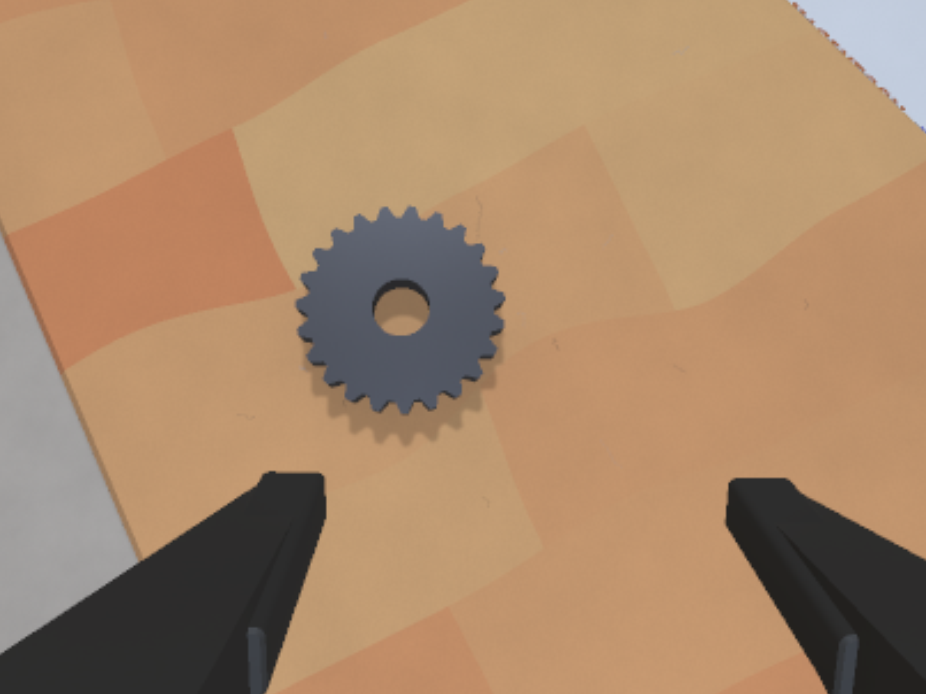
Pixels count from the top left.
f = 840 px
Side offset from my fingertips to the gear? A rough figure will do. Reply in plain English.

3 cm to the left, roughly.

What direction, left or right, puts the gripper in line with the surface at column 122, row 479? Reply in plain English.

That's left.

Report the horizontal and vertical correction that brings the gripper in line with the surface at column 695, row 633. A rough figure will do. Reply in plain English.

The offset is 5 cm to the right and 6 cm down.

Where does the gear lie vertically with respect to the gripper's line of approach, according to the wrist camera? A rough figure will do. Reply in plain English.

2 cm up in the wrist view.

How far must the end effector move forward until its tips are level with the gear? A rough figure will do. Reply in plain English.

8 cm in the pointing direction.

